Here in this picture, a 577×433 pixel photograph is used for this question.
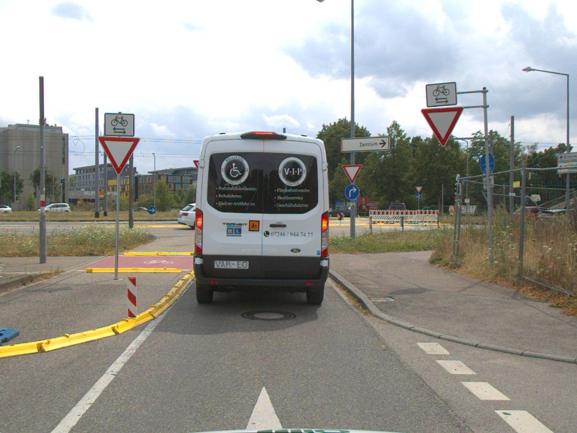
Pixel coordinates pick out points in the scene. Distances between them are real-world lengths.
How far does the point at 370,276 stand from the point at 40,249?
1087cm

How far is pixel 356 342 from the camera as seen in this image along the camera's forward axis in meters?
6.70

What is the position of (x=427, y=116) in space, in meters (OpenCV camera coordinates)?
(2.78, -1.91, 11.71)

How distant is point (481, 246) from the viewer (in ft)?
43.0

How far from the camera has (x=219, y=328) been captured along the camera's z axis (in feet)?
23.9

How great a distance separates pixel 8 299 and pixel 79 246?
9.14m

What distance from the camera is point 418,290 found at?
390 inches

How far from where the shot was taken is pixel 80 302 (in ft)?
29.4

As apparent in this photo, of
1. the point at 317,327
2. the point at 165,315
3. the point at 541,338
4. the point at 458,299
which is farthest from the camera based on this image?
the point at 458,299

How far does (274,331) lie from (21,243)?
16.0 metres

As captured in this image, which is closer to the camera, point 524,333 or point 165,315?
point 524,333

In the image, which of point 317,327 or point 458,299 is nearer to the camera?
point 317,327

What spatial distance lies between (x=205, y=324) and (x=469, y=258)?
287 inches

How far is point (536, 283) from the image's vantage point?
973 cm

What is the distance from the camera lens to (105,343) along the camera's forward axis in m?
6.45

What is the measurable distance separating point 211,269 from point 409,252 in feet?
42.2

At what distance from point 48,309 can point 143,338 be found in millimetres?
2451

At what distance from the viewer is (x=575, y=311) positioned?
7893mm

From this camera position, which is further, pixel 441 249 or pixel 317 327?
pixel 441 249

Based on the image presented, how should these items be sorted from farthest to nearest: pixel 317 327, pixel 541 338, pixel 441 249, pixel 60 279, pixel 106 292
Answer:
pixel 441 249, pixel 60 279, pixel 106 292, pixel 317 327, pixel 541 338

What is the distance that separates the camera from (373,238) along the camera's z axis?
2425cm

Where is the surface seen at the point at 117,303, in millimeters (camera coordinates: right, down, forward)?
(-2649, 1281, 8970)

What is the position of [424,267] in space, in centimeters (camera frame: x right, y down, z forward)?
(313, 112, 1348)
